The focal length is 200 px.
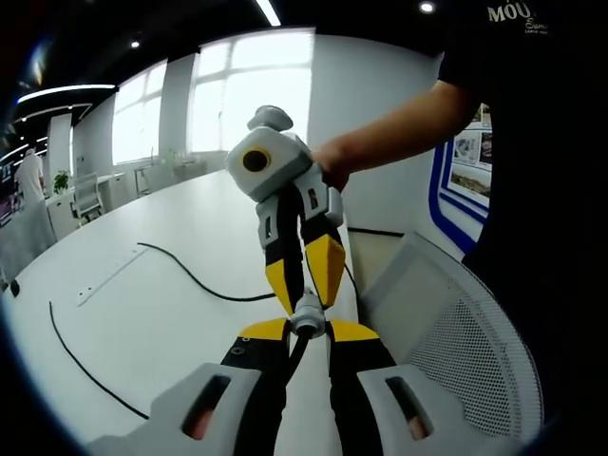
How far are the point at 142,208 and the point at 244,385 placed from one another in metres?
1.09

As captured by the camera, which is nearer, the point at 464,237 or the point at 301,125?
the point at 464,237

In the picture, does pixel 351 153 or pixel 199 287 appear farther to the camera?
pixel 199 287

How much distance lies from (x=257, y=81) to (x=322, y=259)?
109.37 inches

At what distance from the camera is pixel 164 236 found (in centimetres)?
54.3

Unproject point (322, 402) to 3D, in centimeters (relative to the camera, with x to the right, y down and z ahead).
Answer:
(2.0, 21.8, 18.5)

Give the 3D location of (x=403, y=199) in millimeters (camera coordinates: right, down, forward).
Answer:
(1167, -383, 2223)

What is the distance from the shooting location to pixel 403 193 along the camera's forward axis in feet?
7.21

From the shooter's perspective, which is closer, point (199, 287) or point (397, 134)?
point (397, 134)

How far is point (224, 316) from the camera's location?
1.007ft

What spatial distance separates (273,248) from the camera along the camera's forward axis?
176 mm

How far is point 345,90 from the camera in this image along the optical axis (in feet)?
6.13

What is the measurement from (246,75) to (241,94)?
291 millimetres

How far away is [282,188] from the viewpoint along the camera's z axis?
205mm

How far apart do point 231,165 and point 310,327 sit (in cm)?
15.8

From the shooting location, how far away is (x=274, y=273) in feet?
0.53

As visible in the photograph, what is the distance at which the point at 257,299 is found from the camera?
0.36m
